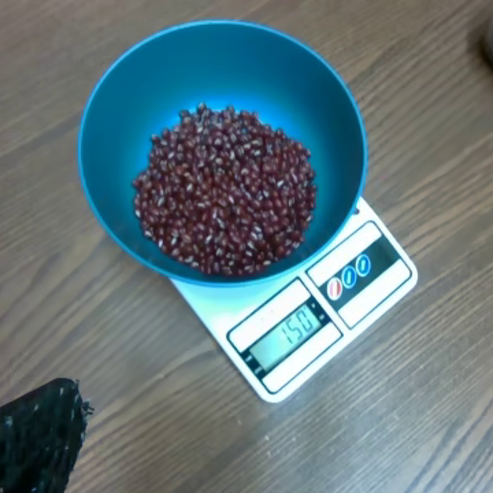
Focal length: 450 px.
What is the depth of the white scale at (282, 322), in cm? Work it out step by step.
Actual span ≈ 15.1 cm
Opposite edges: (220, 346), (381, 223)
Span in the image = √((381 - 220)² + (346 - 223)²) = 203 px
Distance from the camera = focal length × actual span / span in the image = 450 × 15.1 / 203 = 33.5 cm
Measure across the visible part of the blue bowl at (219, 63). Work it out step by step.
Actual span ≈ 16.6 cm
Opposite edges: (78, 153), (366, 153)
Span in the image = 366 - 78 = 288 px
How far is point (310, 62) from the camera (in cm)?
28.4
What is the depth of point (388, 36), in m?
0.414
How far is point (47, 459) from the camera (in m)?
0.083
